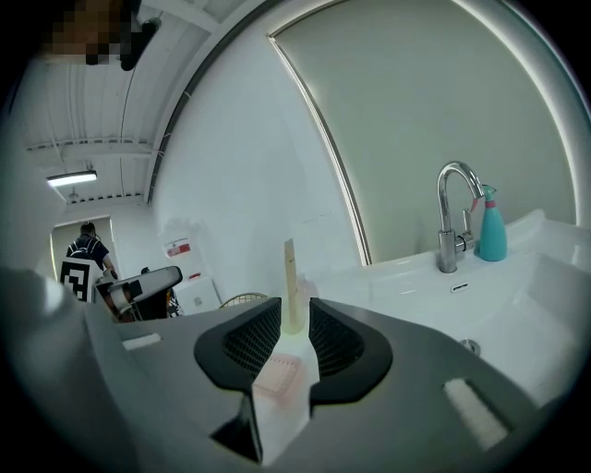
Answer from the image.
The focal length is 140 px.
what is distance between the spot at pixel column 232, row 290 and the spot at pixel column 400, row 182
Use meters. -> 1.049 meters.
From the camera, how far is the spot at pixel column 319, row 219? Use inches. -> 18.5 inches.
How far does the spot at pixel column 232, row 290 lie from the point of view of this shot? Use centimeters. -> 81.8 centimeters.
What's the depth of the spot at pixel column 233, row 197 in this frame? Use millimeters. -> 670 millimeters.
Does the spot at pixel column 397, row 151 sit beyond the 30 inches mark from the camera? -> No.
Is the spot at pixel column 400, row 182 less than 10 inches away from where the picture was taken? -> No.
